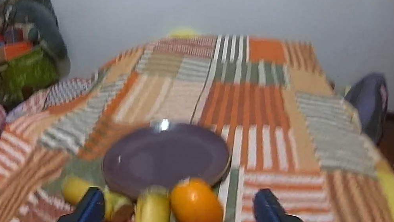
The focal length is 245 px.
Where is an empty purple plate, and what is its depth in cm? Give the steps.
Location: (165, 157)
Edge pixels: (101, 168), (227, 146)
Apparent size = √((227 - 101)² + (168 - 146)²) = 128 px
Physical size ≈ 19.3 cm
Distance = focal length × physical size / apparent size = 245 × 19.3 / 128 = 36.9 cm
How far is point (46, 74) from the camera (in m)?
1.52
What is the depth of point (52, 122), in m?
0.49
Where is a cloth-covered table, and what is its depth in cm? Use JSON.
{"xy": [268, 115], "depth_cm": 45.8}
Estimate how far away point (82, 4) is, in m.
1.39
